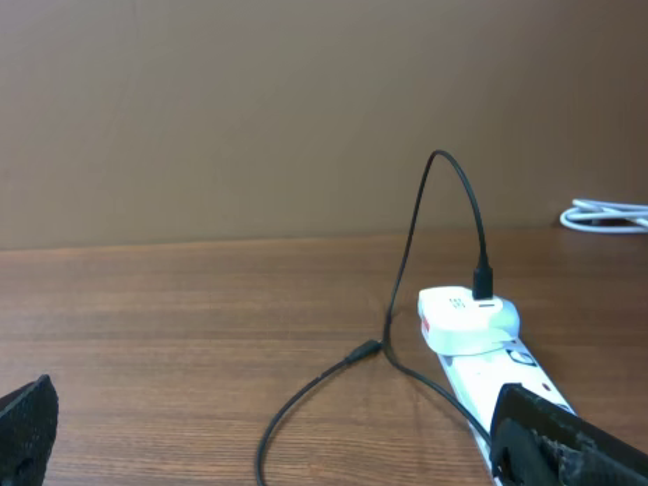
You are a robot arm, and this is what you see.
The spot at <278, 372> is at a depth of 38.6 centimeters.
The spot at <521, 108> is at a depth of 56.9 centimeters.
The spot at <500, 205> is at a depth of 62.4 centimeters.
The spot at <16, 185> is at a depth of 60.6 centimeters.
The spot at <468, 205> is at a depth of 62.3 centimeters.
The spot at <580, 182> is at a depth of 61.0 centimeters.
